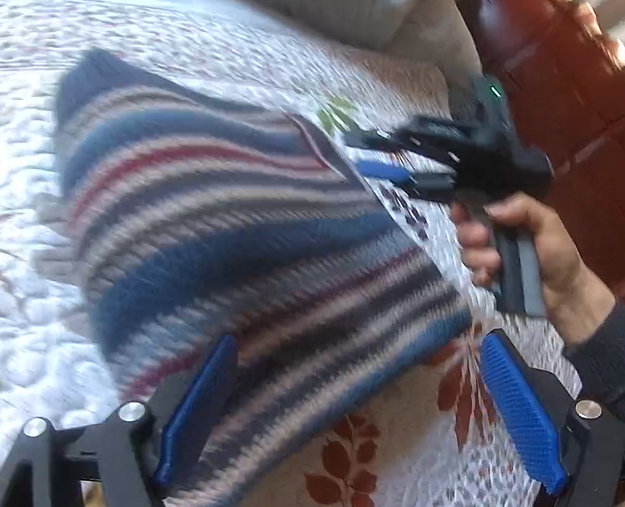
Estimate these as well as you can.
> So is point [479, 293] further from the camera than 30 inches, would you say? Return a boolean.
false
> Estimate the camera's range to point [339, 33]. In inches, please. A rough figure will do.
about 26 inches
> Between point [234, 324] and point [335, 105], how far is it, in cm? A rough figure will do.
about 43 centimeters
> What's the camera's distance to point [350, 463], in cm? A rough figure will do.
about 24 centimeters
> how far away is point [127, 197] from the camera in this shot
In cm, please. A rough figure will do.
about 16 centimeters
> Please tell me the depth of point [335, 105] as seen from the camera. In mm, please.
about 511 millimeters
